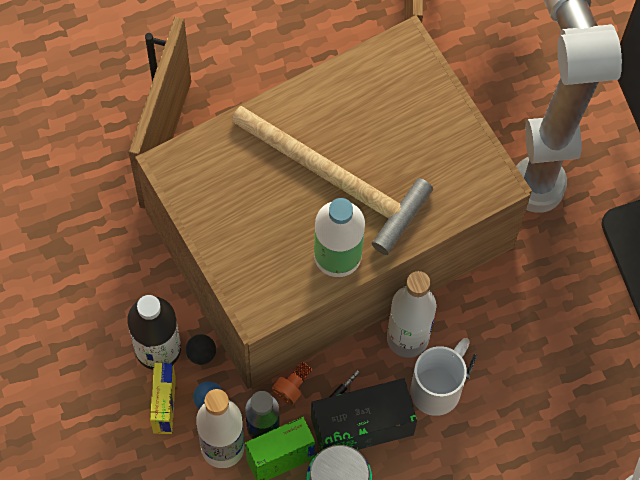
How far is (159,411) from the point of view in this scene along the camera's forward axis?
248.0 cm

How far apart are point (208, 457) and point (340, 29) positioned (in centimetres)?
69.7

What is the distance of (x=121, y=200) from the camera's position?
266.6 cm

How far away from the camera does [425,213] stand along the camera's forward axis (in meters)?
2.447

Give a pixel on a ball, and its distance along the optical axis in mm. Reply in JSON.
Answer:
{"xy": [200, 349], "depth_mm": 2542}

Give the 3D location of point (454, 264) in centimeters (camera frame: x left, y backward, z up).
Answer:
(-18.7, -255.9, -3.4)

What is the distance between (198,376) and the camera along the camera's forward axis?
2.572 m

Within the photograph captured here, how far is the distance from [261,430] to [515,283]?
1.427 ft

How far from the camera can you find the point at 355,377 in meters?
2.568

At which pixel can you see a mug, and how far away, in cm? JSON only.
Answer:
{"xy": [439, 379], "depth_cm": 257.2}

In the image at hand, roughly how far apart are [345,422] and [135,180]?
0.449 metres

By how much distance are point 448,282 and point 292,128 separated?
33.4 cm

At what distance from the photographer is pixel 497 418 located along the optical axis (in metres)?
2.557

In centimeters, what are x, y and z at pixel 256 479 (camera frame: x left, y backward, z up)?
(8.7, -250.7, -32.7)

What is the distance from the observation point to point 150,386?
2566 mm

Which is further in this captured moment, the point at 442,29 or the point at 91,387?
the point at 442,29

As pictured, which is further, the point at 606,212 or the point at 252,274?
the point at 606,212

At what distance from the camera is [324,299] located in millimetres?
2401

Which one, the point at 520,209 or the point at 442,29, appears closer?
the point at 520,209
